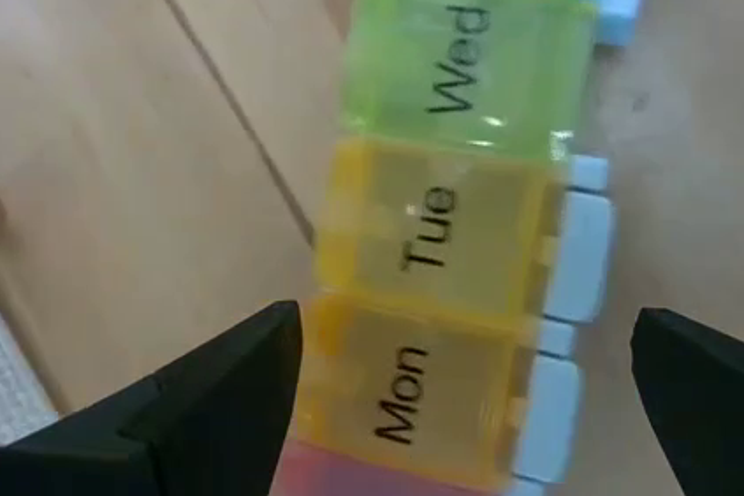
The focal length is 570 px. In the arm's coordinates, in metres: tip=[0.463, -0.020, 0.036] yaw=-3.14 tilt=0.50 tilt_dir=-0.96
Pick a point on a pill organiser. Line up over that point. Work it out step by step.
Pill organiser: pixel (452, 257)
Spot straight below the gripper: (467, 326)
Error right in the picture ≈ 0.000 m
Error up in the picture ≈ 0.013 m
Picture right, in the arm's axes = (cos(yaw), sin(yaw)) = (cos(-3.14), sin(-3.14)) = (-1.000, -0.002)
Picture up, in the arm's axes = (-sin(yaw), cos(yaw)) = (0.002, -1.000)
Move = error right × picture right + error up × picture up = 0.000 × (-1.000, -0.002) + 0.013 × (0.002, -1.000) = (0.000, -0.013) m
New position = tip + move = (0.463, -0.020) + (0.000, -0.013) = (0.463, -0.033) m
Distance to move = √(0.000² + (-0.013)²) = 0.013 m
Lined up before the move (within 0.02 m)? 0.013 < 0.02, so yes
